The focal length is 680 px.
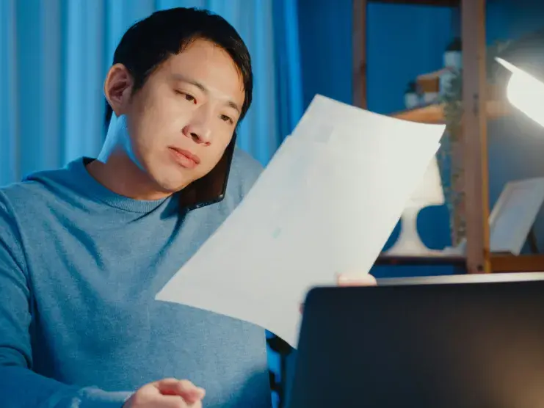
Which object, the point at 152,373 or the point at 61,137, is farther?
the point at 61,137

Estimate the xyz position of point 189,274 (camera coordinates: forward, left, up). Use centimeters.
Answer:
(63, 8, -7)

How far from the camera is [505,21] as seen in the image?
2267 mm

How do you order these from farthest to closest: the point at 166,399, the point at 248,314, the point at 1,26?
the point at 1,26, the point at 248,314, the point at 166,399

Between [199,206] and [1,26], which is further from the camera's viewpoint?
[1,26]

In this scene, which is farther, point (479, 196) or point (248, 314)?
point (479, 196)

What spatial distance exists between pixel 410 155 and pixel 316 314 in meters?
0.29

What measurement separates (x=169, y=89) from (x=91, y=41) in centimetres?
166

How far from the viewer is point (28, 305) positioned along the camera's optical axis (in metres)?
0.93

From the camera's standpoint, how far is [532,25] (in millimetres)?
2081

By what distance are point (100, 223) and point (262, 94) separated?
1803mm

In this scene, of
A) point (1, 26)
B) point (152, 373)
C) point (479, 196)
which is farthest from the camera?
point (1, 26)

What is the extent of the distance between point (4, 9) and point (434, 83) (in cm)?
145

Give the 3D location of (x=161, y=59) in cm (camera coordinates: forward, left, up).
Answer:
(92, 15, 20)

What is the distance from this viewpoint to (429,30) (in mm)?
2793

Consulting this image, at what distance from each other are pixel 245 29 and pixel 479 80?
4.13 feet

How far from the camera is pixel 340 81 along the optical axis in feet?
9.29

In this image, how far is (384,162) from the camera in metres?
0.69

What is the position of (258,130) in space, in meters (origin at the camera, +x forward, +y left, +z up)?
(2.71, 0.05, 0.29)

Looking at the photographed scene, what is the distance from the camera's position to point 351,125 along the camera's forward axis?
691mm

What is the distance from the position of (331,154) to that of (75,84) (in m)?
1.90

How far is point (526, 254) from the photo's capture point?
6.29ft

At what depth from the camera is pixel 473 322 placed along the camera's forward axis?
498 mm
